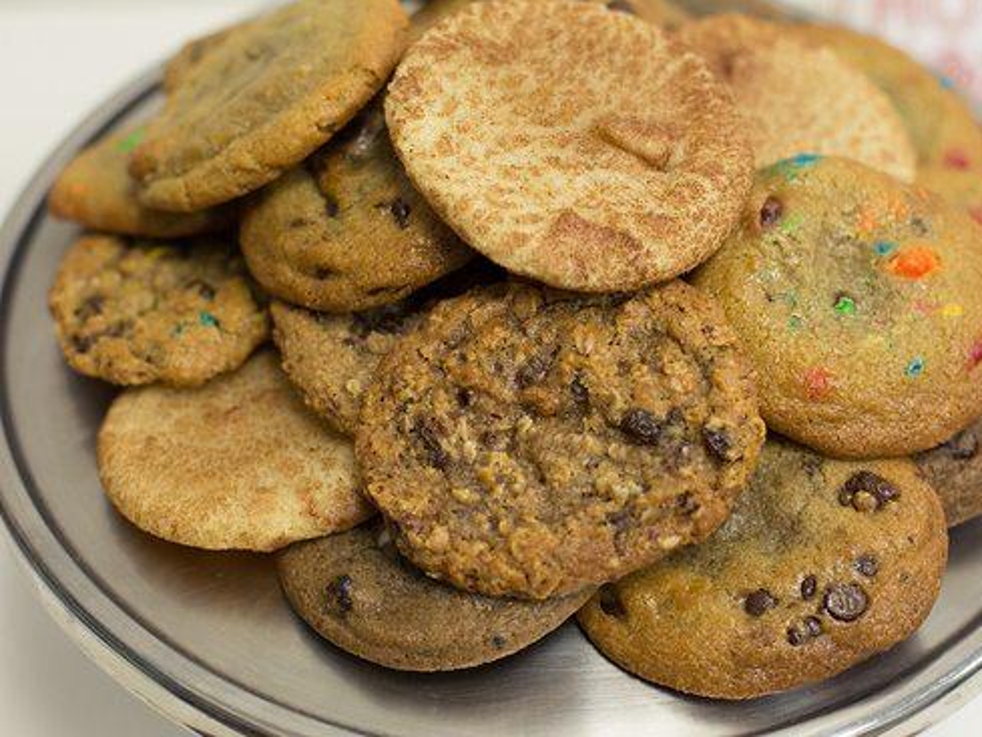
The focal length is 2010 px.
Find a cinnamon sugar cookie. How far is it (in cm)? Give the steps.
Location: (571, 143)
Opposite edges: (398, 71), (735, 211)
Apparent size = sqrt((735 - 398)^2 + (211 - 71)^2) = 365 px
True size ≈ 7.6 cm
Depth = focal length * true size / apparent size = 2010 * 7.6 / 365 = 41.9 cm
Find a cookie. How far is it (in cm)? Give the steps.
Location: (557, 434)
Opposite edges: (364, 470), (754, 398)
Apparent size = sqrt((754 - 364)^2 + (470 - 398)^2) = 397 px
True size ≈ 7.9 cm
Depth = focal length * true size / apparent size = 2010 * 7.9 / 397 = 40.0 cm
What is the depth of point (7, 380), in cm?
45.6
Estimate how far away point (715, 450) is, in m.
0.395
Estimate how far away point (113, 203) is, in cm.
46.4
